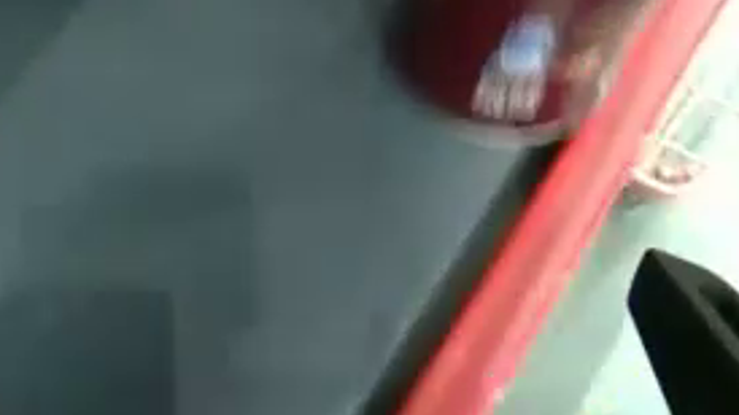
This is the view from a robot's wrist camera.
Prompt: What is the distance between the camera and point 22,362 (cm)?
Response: 22.6 cm.

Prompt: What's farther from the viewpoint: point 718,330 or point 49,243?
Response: Point 49,243.

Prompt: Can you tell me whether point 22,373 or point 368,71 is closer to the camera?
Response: Point 22,373.

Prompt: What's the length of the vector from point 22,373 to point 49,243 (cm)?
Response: 3.8 cm.

